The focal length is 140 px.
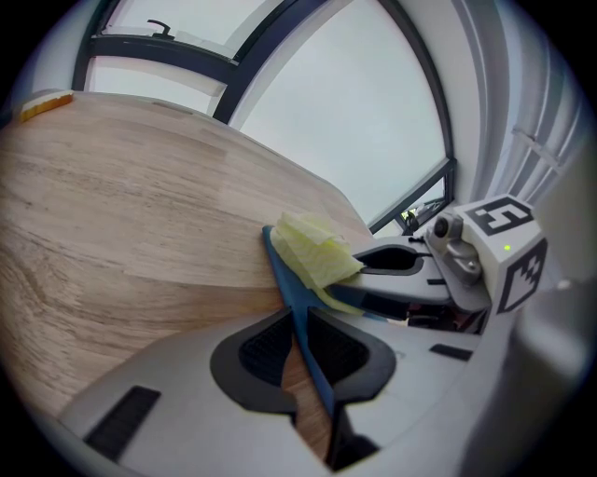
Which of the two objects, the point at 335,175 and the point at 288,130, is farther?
the point at 335,175

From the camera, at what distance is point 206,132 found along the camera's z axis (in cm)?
21.1

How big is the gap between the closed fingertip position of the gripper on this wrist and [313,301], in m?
0.016

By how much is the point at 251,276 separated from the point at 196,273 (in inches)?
1.68

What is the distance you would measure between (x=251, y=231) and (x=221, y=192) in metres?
0.061

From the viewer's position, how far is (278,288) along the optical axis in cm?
12.1

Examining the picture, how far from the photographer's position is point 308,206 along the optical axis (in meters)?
0.268

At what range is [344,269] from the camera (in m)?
0.101

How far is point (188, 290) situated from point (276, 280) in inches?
2.77

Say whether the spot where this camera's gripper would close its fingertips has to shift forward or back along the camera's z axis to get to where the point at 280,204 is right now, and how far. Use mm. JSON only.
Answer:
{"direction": "forward", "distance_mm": 99}

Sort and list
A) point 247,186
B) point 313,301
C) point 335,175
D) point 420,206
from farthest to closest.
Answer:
point 420,206 → point 335,175 → point 247,186 → point 313,301

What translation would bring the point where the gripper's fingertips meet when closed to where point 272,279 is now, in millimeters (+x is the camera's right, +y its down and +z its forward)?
(-30, -16, 13)

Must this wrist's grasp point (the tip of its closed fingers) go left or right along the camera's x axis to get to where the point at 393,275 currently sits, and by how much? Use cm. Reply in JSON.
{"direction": "right", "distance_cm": 6.7}

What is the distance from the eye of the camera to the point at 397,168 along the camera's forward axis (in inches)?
37.93

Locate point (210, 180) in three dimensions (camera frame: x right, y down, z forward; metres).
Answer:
(-0.104, -0.069, 0.146)

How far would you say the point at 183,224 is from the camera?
0.097 metres

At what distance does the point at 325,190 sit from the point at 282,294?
1.269 feet

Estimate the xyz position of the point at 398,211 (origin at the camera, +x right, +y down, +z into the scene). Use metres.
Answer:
(1.072, -0.278, 1.290)

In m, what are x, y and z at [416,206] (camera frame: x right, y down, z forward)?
(1.695, -0.454, 1.629)

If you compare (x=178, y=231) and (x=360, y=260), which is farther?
(x=360, y=260)

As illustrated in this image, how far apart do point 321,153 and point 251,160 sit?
0.702 meters

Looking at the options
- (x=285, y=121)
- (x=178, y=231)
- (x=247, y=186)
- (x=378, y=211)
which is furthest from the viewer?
(x=378, y=211)

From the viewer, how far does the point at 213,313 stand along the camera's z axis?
0.253ft

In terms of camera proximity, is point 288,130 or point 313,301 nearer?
point 313,301

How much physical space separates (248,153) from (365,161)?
93.4cm

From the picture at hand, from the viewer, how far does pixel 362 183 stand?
3.415 ft

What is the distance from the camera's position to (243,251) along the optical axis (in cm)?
12.2
